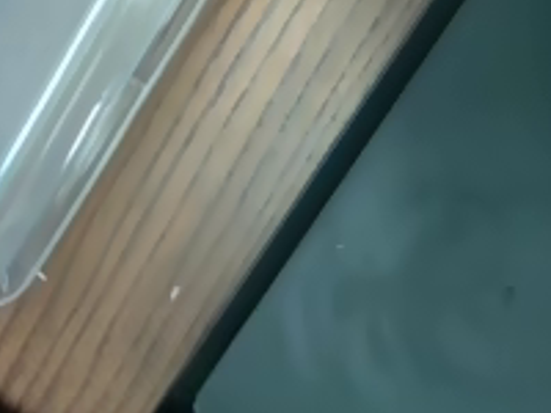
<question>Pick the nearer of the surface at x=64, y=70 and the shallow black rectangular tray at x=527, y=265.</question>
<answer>surface at x=64, y=70</answer>
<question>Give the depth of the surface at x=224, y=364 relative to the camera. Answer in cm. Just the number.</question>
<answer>39.4</answer>
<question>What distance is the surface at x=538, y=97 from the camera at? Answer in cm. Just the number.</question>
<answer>34.7</answer>
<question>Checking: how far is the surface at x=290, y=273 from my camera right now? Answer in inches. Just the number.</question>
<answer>15.0</answer>
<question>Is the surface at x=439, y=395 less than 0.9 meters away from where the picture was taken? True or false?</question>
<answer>True.</answer>
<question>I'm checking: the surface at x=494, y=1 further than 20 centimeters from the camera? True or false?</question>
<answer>True.</answer>
